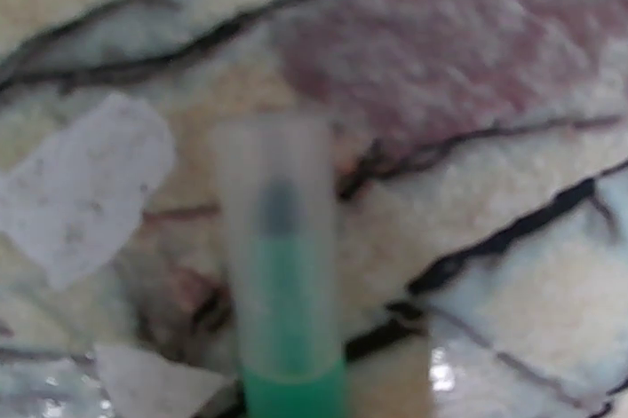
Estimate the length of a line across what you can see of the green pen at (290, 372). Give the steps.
Physical span ≈ 1.5 cm
Opposite edges: (240, 378), (345, 367)
Apparent span = √((345 - 240)² + (378 - 367)²) = 106 px
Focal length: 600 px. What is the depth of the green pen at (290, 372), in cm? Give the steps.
Depth = focal length × physical span / apparent span = 600 × 1.5 / 106 = 8.5 cm
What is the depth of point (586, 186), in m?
0.090
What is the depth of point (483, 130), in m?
0.087
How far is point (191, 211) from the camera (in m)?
0.084
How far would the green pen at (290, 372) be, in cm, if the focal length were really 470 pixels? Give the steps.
Depth = focal length × physical span / apparent span = 470 × 1.5 / 106 = 6.7 cm
